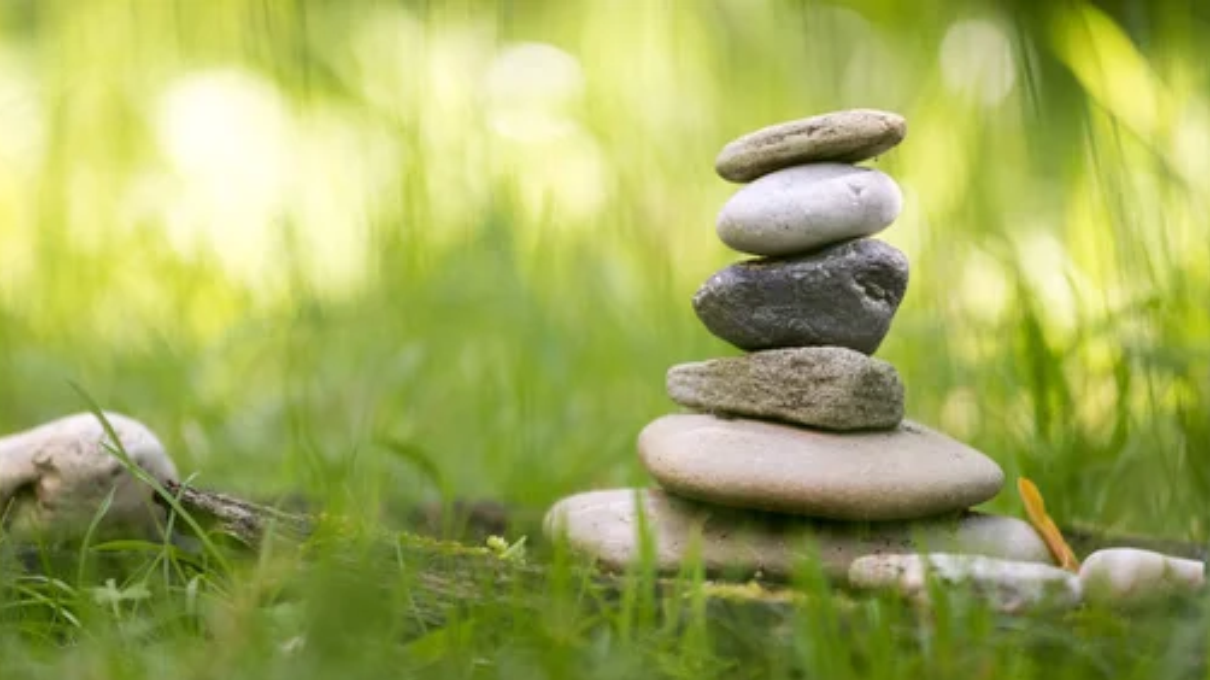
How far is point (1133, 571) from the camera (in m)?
2.254
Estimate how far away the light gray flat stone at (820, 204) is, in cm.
264.5
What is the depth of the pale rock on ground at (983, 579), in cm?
222.3
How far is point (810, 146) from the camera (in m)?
2.650
